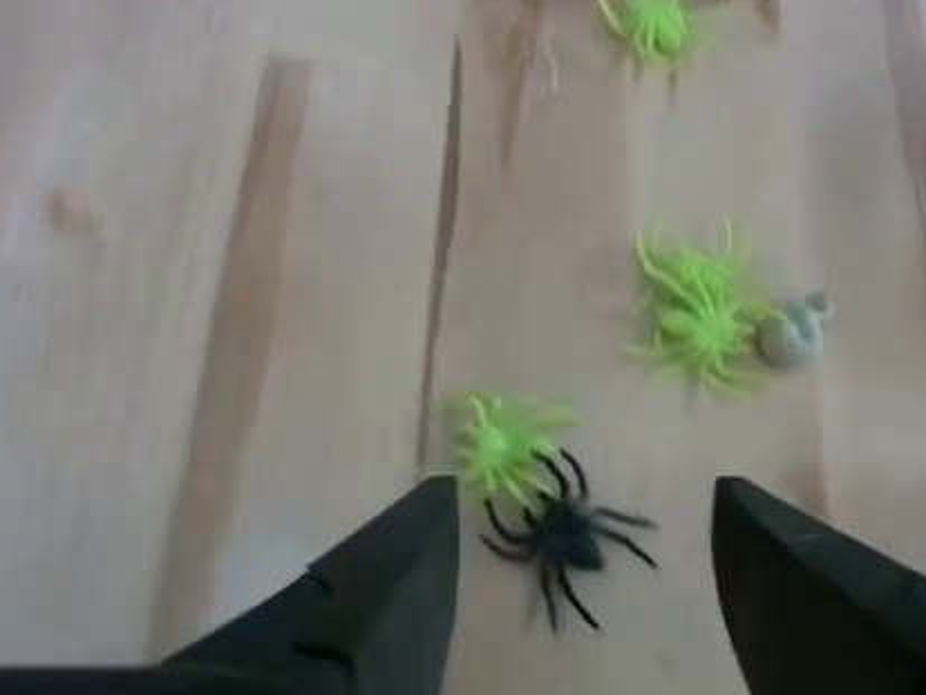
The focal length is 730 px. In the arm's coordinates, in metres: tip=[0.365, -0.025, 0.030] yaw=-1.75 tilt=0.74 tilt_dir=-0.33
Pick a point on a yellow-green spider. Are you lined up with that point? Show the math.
Yellow-green spider: at (506, 439)
Spot straight below the gripper: (562, 552)
Offset right in the image: about -0.011 m
Offset up in the image: about 0.022 m
Image right, in the arm's axes = (cos(yaw), sin(yaw)) = (cos(-1.75), sin(-1.75)) = (-0.178, -0.984)
Image up, in the arm's axes = (-sin(yaw), cos(yaw)) = (0.984, -0.178)
Move = offset right * image right + offset up * image up = -0.011 * (-0.178, -0.984) + 0.022 * (0.984, -0.178) = (0.024, 0.007) m
New position = tip + move = (0.365, -0.025) + (0.024, 0.007) = (0.389, -0.018) m
Distance to move = sqrt(0.024^2 + 0.007^2) = 0.025 m
Lined up (within 0.02 m)? 0.025 >= 0.02, so no
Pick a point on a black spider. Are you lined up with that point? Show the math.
Black spider: at (558, 537)
Spot straight below the gripper: (562, 552)
Offset right in the image: about -0.001 m
Offset up in the image: about 0.003 m
Image right, in the arm's axes = (cos(yaw), sin(yaw)) = (cos(-1.75), sin(-1.75)) = (-0.178, -0.984)
Image up, in the arm's axes = (-sin(yaw), cos(yaw)) = (0.984, -0.178)
Move = offset right * image right + offset up * image up = -0.001 * (-0.178, -0.984) + 0.003 * (0.984, -0.178) = (0.003, 0.000) m
New position = tip + move = (0.365, -0.025) + (0.003, 0.000) = (0.368, -0.025) m
Distance to move = sqrt(0.003^2 + 0.000^2) = 0.003 m
Lined up (within 0.02 m)? 0.003 < 0.02, so yes
